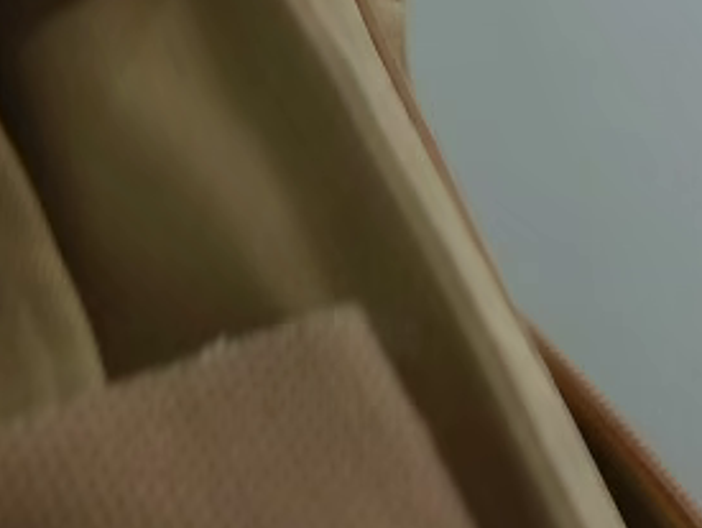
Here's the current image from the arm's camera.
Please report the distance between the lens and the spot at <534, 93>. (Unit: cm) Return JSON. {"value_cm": 61.4}
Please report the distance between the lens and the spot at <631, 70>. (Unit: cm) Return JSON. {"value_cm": 59.8}
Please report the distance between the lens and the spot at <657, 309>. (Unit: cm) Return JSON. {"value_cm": 56.8}
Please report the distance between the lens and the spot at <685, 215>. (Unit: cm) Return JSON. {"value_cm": 57.4}
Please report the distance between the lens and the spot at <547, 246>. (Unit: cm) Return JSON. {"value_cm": 59.4}
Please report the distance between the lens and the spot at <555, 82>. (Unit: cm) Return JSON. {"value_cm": 61.1}
